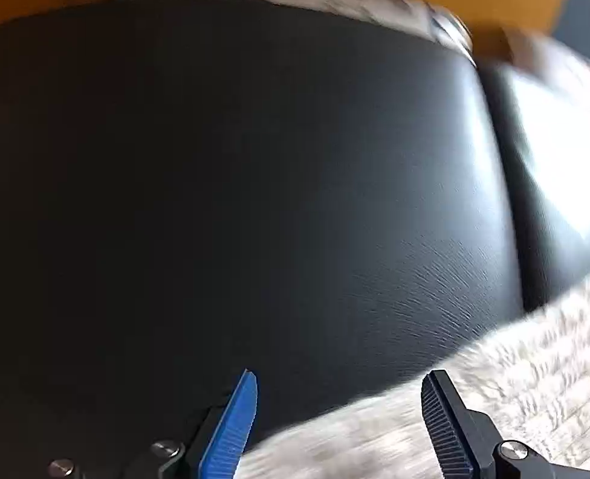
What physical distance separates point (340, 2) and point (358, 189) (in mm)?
580

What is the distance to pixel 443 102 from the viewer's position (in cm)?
28.9

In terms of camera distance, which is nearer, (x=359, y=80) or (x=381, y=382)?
(x=381, y=382)

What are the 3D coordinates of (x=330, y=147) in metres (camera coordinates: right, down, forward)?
(0.023, -0.061, 0.241)

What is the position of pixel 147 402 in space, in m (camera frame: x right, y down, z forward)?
(-0.067, 0.070, 0.144)

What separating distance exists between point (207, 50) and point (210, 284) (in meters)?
0.240

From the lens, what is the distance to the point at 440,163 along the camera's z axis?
243 millimetres

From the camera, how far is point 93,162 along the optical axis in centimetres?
22.0

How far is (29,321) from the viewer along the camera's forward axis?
156 mm

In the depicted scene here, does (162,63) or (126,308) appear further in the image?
(162,63)

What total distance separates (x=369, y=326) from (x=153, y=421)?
11.1 cm

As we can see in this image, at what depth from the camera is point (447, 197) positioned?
0.226 m

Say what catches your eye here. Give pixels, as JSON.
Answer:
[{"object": "sweater", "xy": [549, 385]}]

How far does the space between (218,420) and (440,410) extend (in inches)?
2.36

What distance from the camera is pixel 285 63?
0.984 feet

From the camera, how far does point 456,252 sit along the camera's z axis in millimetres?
203

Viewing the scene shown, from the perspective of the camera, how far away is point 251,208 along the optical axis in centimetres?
20.9

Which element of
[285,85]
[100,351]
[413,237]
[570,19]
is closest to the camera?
[100,351]
